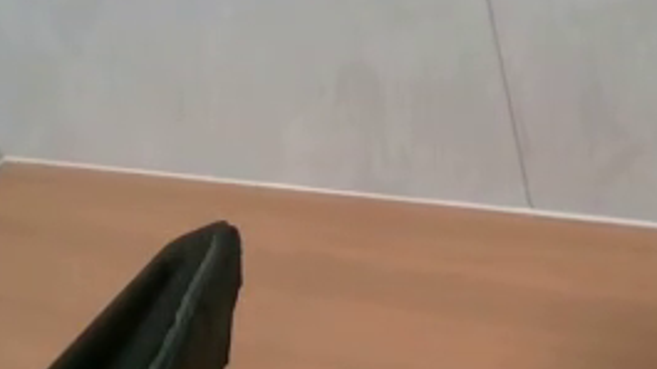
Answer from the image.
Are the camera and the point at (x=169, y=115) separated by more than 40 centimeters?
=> yes
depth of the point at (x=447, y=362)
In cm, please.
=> 64.6 centimeters
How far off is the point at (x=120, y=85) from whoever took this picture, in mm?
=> 1004 millimeters
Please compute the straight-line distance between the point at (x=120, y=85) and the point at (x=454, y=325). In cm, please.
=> 52.1 centimeters
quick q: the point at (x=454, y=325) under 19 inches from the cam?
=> no
